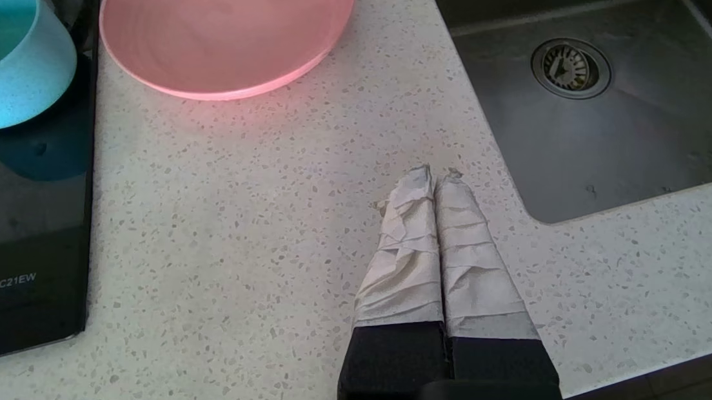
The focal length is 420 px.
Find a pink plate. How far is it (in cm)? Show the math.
Pixel: (226, 26)
Opposite edges: (101, 32), (343, 32)
Size in the image = 343 - 101 = 242 px
Real size: about 18.8 cm
Distance from the camera = focal length * real size / size in the image = 420 * 18.8 / 242 = 32.6 cm
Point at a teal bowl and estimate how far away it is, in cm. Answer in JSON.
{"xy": [13, 61], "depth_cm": 28.0}
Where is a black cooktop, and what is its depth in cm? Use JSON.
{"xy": [33, 235], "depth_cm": 27.5}
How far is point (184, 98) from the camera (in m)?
0.307
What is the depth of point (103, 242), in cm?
27.6
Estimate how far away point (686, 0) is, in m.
0.664
